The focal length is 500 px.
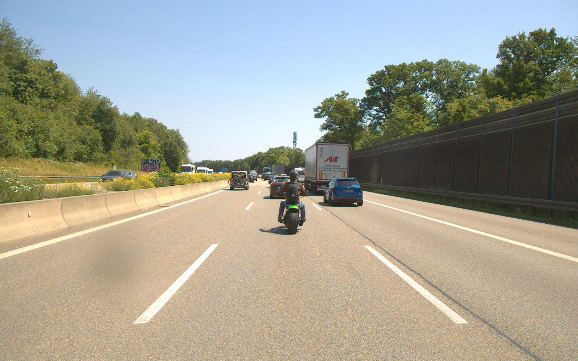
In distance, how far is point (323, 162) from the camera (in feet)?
128

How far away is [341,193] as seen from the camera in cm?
2581

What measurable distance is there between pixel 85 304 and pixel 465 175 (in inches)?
1142

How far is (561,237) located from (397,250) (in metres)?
5.36

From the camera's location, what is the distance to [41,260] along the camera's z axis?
8.86 metres

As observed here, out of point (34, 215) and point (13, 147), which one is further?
point (13, 147)

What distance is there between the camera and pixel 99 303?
6.08m

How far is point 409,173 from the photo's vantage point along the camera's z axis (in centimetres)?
4430

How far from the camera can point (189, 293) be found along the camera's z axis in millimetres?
6651

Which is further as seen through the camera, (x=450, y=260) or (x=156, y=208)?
(x=156, y=208)

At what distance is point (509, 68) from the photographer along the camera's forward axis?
7398 cm

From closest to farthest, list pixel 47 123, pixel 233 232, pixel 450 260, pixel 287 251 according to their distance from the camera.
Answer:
1. pixel 450 260
2. pixel 287 251
3. pixel 233 232
4. pixel 47 123

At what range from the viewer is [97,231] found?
13499mm

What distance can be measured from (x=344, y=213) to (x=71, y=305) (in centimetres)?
1571

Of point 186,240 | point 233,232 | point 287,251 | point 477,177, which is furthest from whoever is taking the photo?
point 477,177

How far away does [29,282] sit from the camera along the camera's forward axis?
23.6 feet

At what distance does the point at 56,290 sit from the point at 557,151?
20649 millimetres

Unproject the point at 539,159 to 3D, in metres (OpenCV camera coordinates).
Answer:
(11.39, -0.90, 22.69)

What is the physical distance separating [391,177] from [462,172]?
18.9 m

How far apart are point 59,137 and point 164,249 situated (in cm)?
7218

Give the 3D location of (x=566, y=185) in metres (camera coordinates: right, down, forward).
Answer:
(11.36, 0.21, 20.40)

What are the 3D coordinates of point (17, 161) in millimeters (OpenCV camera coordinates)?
(-33376, -2259, 62449)

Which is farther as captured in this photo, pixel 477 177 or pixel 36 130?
pixel 36 130
